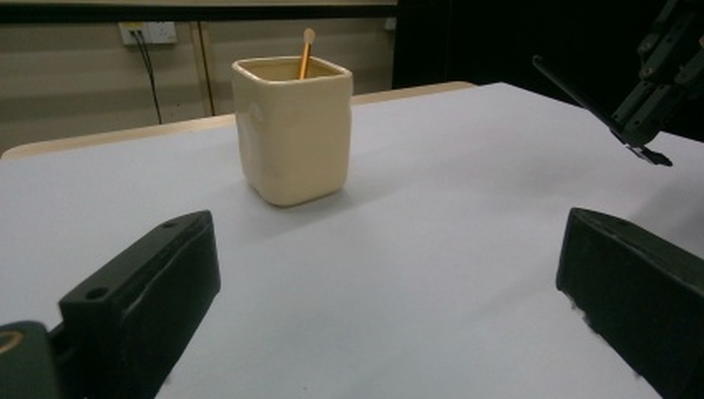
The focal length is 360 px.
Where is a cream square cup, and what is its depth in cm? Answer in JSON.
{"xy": [291, 112], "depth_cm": 26.6}
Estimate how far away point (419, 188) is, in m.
0.359
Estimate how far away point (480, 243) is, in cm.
28.9
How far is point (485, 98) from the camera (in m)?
0.630
